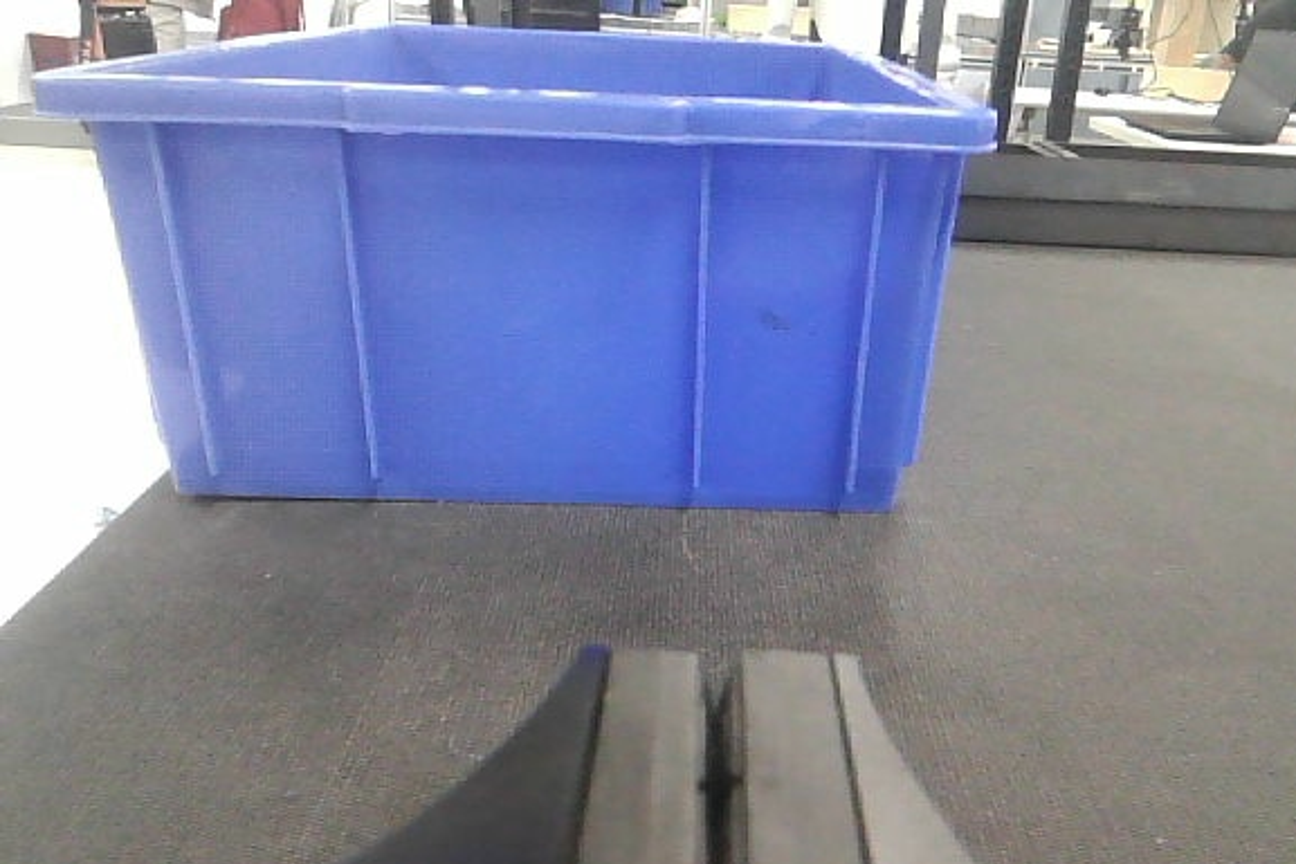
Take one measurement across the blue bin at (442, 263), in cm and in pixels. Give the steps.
Actual span ≈ 31.7 cm
Endpoints: (125, 256), (942, 275)
Apparent span = sqrt((942 - 125)^2 + (275 - 256)^2) = 817 px
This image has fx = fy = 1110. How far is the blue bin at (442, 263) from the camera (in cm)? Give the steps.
Distance = focal length * actual span / apparent span = 1110 * 31.7 / 817 = 43.1 cm
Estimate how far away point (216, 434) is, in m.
0.462
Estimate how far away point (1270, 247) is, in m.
1.013
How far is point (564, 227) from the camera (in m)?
0.424
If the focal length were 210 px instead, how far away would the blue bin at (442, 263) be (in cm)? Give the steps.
Distance = focal length * actual span / apparent span = 210 * 31.7 / 817 = 8.1 cm
